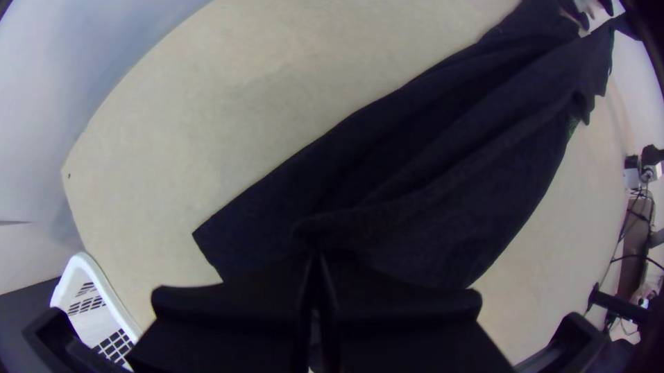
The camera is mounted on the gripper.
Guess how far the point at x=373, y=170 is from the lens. 186 mm
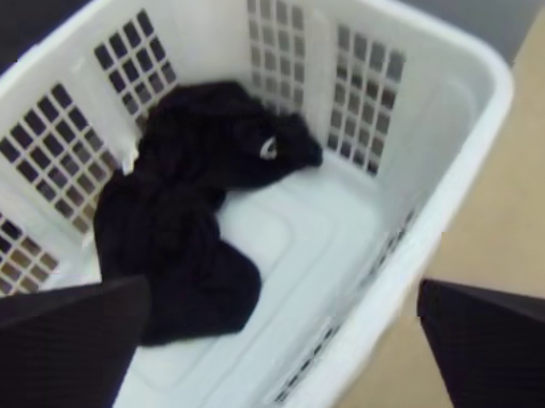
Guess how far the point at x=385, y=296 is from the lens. 266 mm
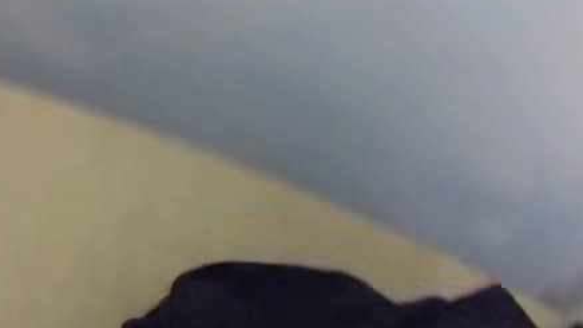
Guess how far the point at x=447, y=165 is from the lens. 573 mm
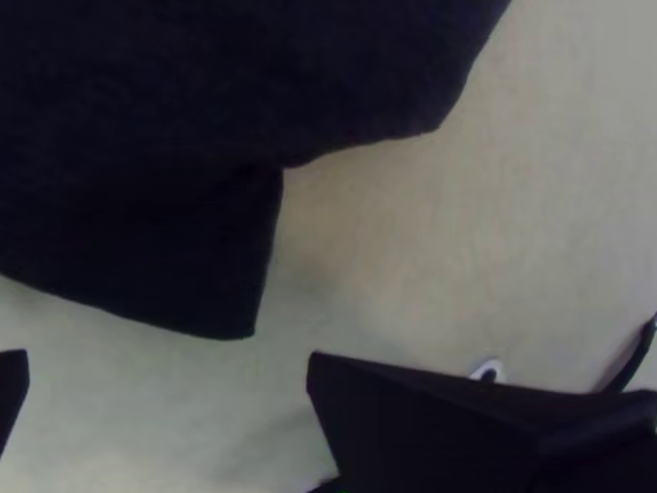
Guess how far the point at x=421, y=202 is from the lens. 152 mm
